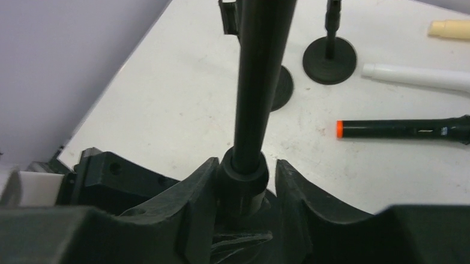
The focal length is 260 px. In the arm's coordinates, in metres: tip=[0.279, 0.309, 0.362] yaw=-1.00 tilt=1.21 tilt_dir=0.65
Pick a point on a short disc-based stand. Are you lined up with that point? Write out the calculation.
Short disc-based stand: pixel (329, 60)
Where the gripper would land, going straight down: (247, 162)
Offset right in the picture ≈ 0.091 m
Offset up in the picture ≈ 0.277 m
Picture right, in the arm's axes = (cos(yaw), sin(yaw)) = (cos(-1.00), sin(-1.00)) = (0.540, -0.841)
Picture up, in the arm's axes = (-sin(yaw), cos(yaw)) = (0.841, 0.540)
Move = offset right × picture right + offset up × picture up = 0.091 × (0.540, -0.841) + 0.277 × (0.841, 0.540) = (0.282, 0.073) m
Goal = tip + move = (0.279, 0.309) + (0.282, 0.073) = (0.561, 0.382) m
Length of the move = √(0.282² + 0.073²) = 0.291 m
Lined up (within 0.02 m)? 0.291 ≥ 0.02, so no
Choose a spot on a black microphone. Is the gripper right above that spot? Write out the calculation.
Black microphone: pixel (467, 129)
Where the gripper would land, going straight down: (247, 162)
Offset right in the picture ≈ 0.287 m
Offset up in the picture ≈ 0.103 m
Picture right, in the arm's axes = (cos(yaw), sin(yaw)) = (cos(-1.00), sin(-1.00)) = (0.540, -0.841)
Picture up, in the arm's axes = (-sin(yaw), cos(yaw)) = (0.841, 0.540)
Move = offset right × picture right + offset up × picture up = 0.287 × (0.540, -0.841) + 0.103 × (0.841, 0.540) = (0.242, -0.186) m
Goal = tip + move = (0.279, 0.309) + (0.242, -0.186) = (0.521, 0.123) m
Length of the move = √(0.242² + (-0.186)²) = 0.305 m
Lined up (within 0.02 m)? 0.305 ≥ 0.02, so no
